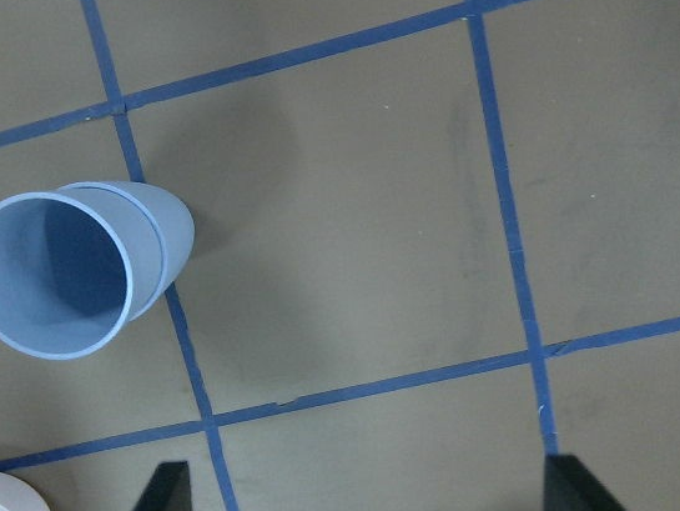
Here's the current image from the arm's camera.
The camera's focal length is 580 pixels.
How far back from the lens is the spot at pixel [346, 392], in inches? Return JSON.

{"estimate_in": 16.7}

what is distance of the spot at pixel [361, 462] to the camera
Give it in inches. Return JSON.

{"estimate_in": 17.1}

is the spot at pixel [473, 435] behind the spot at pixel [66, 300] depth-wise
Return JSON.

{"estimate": true}

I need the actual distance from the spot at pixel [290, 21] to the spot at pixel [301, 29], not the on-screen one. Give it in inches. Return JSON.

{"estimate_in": 0.3}

